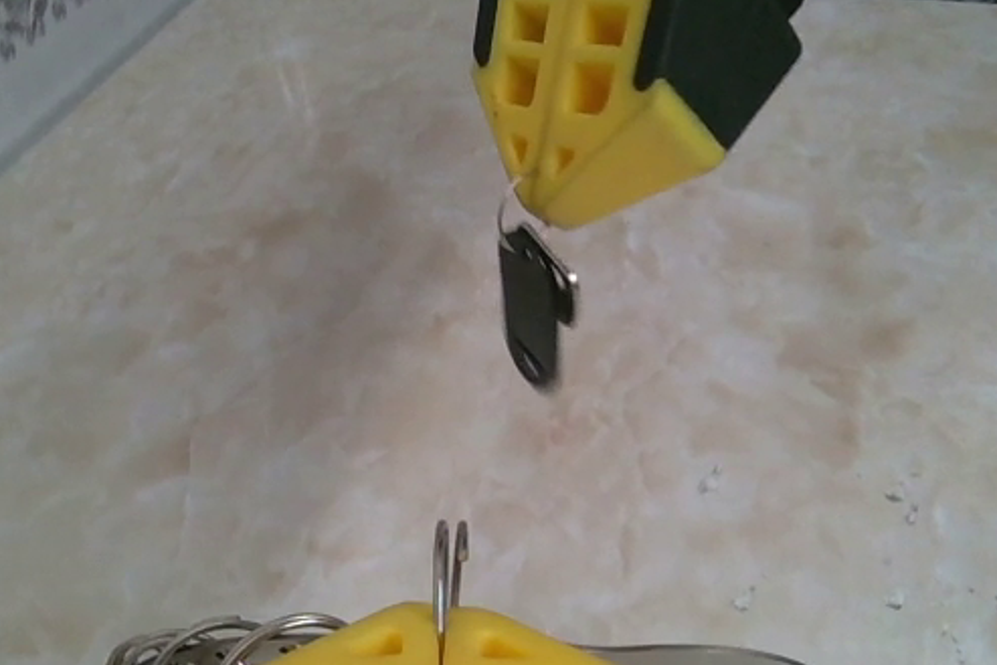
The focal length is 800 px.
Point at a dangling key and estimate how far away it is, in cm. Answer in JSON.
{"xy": [540, 288], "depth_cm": 18.5}
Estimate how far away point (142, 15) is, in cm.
68.8
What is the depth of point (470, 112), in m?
0.529
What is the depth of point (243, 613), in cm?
31.8
